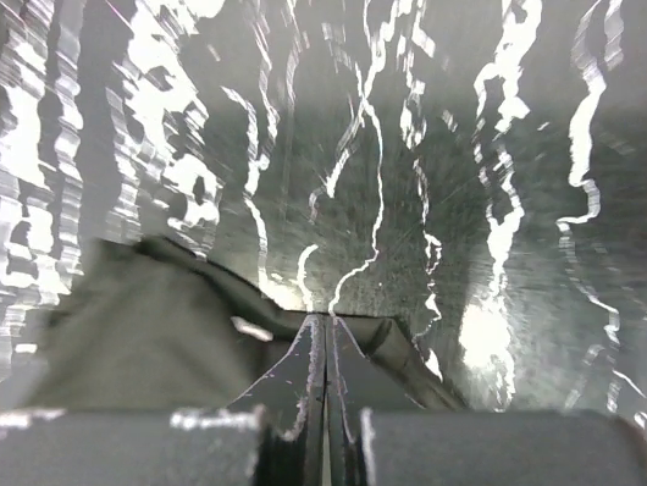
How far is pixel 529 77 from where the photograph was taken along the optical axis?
26.0cm

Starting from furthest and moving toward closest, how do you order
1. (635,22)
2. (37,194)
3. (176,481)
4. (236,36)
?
1. (37,194)
2. (236,36)
3. (635,22)
4. (176,481)

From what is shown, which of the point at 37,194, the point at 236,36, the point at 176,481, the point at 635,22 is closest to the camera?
the point at 176,481

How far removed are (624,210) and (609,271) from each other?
0.033 m

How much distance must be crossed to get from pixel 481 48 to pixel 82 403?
32.5 cm

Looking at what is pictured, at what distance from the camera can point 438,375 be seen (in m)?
0.266

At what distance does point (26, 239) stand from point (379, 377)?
326 millimetres

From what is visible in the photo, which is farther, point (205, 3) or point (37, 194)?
point (37, 194)

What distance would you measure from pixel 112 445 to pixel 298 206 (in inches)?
10.16

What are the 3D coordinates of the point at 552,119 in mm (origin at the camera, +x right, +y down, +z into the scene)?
(123, -66, 256)

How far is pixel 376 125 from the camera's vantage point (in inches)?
10.97

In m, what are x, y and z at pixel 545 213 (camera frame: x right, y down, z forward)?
(0.119, -0.016, 0.256)

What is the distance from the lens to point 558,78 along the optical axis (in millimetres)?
256

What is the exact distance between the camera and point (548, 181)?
0.256m

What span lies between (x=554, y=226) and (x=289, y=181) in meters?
0.151

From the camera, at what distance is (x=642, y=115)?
24.6 cm

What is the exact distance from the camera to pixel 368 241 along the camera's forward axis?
0.911ft

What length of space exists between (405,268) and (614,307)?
0.364ft

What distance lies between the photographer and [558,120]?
0.839 ft

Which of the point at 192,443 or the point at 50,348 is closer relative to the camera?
the point at 192,443

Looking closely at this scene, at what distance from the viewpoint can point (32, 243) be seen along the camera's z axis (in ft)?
1.092

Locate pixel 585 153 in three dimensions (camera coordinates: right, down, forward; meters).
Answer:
(0.139, -0.047, 0.252)
